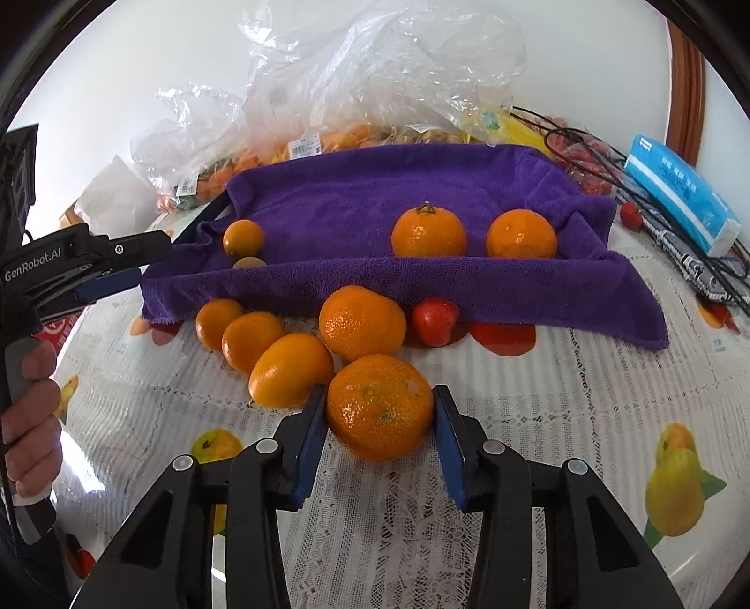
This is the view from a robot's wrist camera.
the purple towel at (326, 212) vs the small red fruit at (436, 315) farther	purple towel
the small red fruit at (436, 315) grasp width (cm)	2.0
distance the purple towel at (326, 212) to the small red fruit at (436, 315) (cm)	16.4
